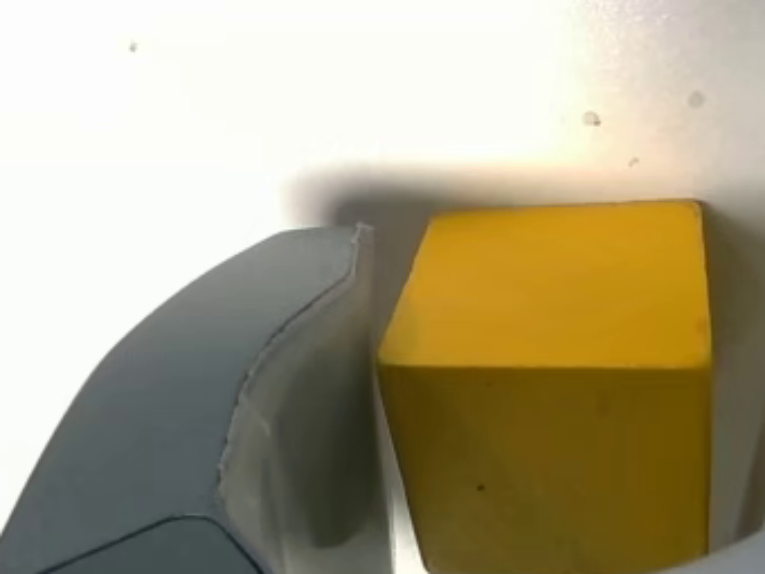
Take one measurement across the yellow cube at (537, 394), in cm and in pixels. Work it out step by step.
Real size: about 3.9 cm
Opposite edges: (384, 402), (712, 387)
Apparent size = sqrt((712 - 384)^2 + (402 - 387)^2) = 328 px
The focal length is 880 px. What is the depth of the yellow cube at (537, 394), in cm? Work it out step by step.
Distance = focal length * real size / apparent size = 880 * 3.9 / 328 = 10.5 cm
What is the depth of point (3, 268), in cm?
17.5
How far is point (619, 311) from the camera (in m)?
0.108
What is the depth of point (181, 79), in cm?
13.9
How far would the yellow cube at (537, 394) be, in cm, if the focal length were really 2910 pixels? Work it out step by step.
Distance = focal length * real size / apparent size = 2910 * 3.9 / 328 = 34.6 cm
